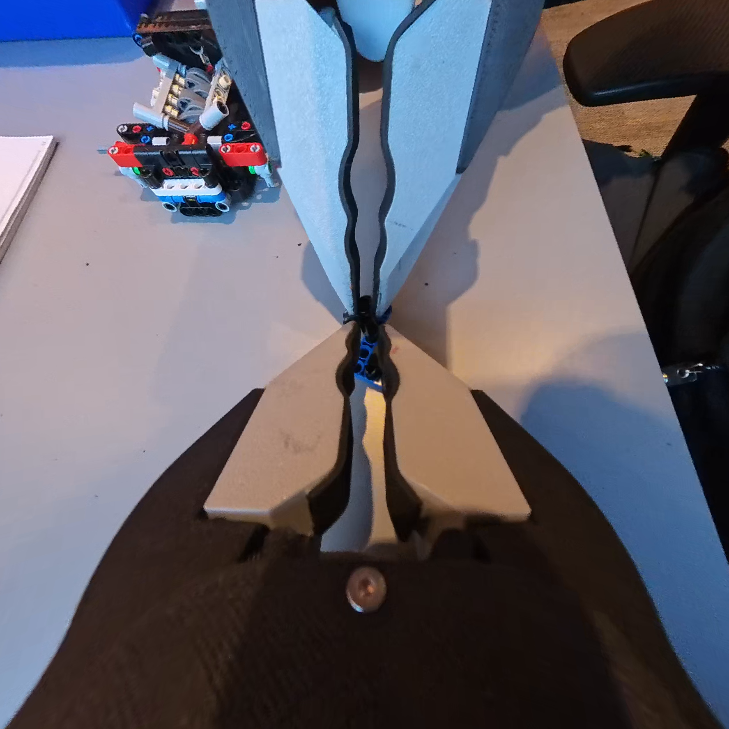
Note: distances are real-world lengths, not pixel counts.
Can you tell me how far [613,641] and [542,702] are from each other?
1.5 centimetres

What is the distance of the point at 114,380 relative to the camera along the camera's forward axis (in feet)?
0.56

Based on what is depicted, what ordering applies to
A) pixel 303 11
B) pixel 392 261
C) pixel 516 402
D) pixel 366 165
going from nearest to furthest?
pixel 303 11 → pixel 392 261 → pixel 516 402 → pixel 366 165

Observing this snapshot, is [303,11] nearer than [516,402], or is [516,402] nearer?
[303,11]

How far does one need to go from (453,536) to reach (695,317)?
9.28 inches

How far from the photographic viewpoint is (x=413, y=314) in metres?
0.17

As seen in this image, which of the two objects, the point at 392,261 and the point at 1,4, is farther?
the point at 1,4

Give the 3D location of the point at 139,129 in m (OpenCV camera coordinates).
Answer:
(-0.125, -0.132, 0.184)

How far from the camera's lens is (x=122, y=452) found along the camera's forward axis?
0.16 metres

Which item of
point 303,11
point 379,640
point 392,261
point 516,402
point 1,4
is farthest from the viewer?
point 1,4

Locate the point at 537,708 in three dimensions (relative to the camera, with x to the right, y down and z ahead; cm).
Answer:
(2.1, 4.1, 4.0)

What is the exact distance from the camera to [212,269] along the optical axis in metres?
0.19

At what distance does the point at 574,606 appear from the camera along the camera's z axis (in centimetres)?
5.1

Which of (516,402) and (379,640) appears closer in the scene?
(379,640)

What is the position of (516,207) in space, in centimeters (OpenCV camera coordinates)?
(8.6, -8.9, 18.2)

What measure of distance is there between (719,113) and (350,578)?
491 millimetres

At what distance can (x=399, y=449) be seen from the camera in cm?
7.7

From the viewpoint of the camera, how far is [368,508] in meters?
0.14

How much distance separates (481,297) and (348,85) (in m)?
0.11

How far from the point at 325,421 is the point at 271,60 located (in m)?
0.10

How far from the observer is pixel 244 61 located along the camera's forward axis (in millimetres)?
96

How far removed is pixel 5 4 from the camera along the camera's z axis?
0.781ft

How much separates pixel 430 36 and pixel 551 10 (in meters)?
1.83
